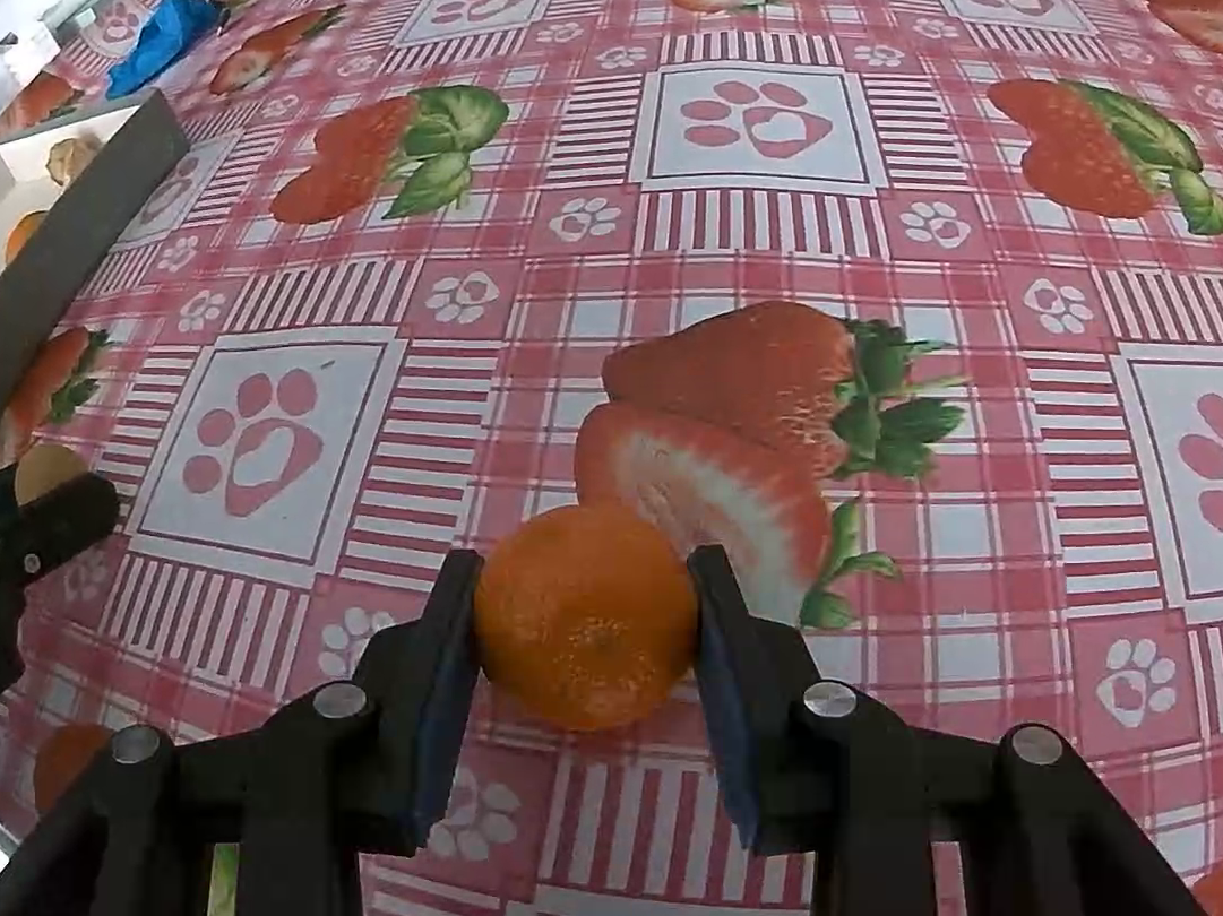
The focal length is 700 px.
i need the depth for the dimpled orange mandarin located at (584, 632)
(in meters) About 0.092 m
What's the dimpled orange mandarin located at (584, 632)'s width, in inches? About 1.3 in
